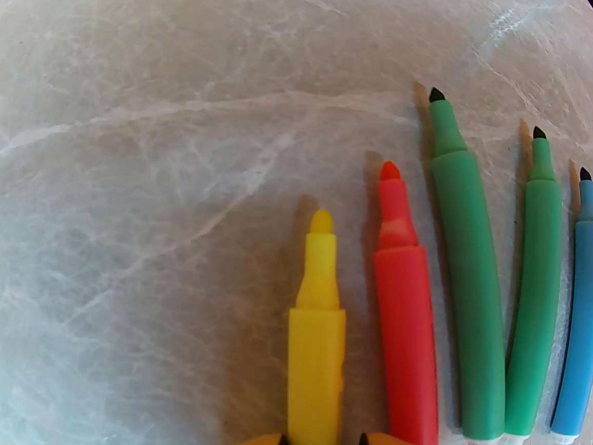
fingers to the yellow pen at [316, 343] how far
3.1 centimeters.

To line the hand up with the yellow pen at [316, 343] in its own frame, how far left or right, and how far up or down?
Left: 0.2 centimeters / up: 3.0 centimeters.

